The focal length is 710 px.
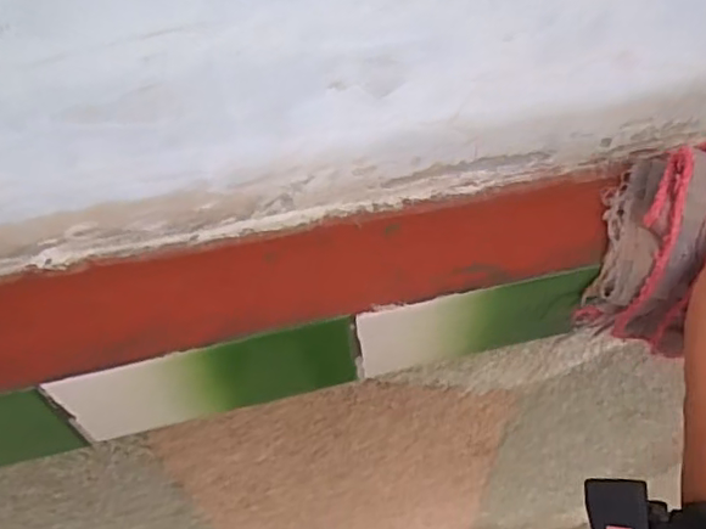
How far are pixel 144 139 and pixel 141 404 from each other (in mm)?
148

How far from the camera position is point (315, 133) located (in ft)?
1.119

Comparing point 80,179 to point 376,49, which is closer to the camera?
point 376,49

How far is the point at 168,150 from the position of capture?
1.089ft

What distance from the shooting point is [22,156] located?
12.65 inches

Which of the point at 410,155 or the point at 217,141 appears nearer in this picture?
the point at 217,141

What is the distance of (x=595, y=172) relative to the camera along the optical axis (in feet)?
1.303

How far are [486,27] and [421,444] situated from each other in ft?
1.595

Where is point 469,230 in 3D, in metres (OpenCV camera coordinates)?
(0.064, -0.019, 0.382)

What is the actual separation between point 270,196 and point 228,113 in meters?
0.065

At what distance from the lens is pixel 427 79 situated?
32.4 centimetres

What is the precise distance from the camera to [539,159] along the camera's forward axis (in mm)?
389

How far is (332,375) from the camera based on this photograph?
1.335 feet

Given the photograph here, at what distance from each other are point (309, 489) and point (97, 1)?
1.941 feet

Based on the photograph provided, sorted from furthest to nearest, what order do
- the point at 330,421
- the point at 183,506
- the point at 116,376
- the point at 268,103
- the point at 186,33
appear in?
1. the point at 183,506
2. the point at 330,421
3. the point at 116,376
4. the point at 268,103
5. the point at 186,33

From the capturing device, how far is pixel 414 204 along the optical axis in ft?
1.286

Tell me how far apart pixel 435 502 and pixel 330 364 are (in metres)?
0.570

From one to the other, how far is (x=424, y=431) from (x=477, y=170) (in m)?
0.351

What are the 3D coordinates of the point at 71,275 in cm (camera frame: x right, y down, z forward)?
(-14.5, 0.5, 37.6)

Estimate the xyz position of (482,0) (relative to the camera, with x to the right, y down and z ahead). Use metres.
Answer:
(0.055, -0.112, 0.294)

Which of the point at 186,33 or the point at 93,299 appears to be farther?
the point at 93,299

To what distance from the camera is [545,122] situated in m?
0.367

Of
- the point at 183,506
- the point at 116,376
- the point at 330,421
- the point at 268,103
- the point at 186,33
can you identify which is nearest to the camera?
the point at 186,33
